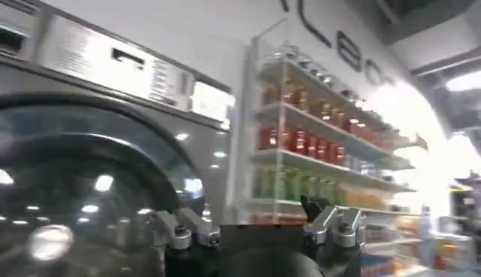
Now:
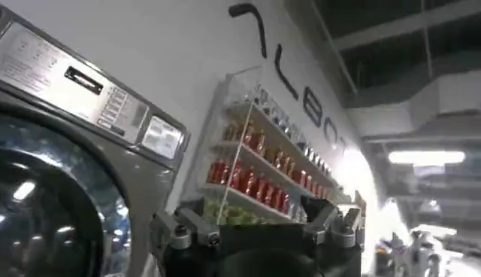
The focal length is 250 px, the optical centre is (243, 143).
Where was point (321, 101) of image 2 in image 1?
[357, 43]
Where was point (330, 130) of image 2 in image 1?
[373, 72]
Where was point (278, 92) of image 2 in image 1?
[309, 43]
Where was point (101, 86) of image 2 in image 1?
[143, 62]
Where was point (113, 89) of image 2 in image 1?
[154, 62]
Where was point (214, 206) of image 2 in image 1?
[269, 172]
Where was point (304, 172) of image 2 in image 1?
[353, 121]
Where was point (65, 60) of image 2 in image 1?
[106, 42]
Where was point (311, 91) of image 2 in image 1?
[344, 34]
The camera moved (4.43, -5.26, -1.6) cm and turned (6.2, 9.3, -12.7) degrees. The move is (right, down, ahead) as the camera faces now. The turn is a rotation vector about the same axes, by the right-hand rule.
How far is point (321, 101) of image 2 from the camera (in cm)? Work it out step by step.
Match in image 1: (357, 43)
Lens distortion: small
Without the rotation = (357, 43) rotated by (-6.2, -9.3, 12.7) degrees = (323, 98)
Disparity in y = 98 − 101 = -3 px, too small to triangulate
Estimated depth ≈ 396.1 cm
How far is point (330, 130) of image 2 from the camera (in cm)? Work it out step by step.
Match in image 1: (373, 72)
Lens distortion: small
Without the rotation = (373, 72) rotated by (-6.2, -9.3, 12.7) degrees = (332, 127)
Disparity in y = 127 − 130 = -3 px, too small to triangulate
Estimated depth ≈ 427.3 cm
